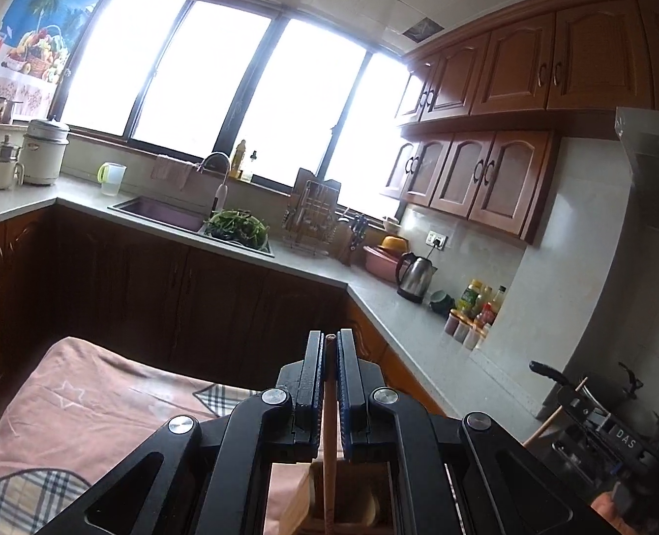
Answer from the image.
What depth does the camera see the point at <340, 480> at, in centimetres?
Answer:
roughly 27.7 cm
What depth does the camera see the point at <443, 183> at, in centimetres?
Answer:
roughly 135.3 cm
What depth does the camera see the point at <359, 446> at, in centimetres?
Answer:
roughly 6.8 cm
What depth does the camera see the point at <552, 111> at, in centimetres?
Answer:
roughly 68.3 cm
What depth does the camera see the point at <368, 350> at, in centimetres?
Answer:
roughly 109.0 cm
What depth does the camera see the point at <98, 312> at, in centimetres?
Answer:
roughly 112.2 cm
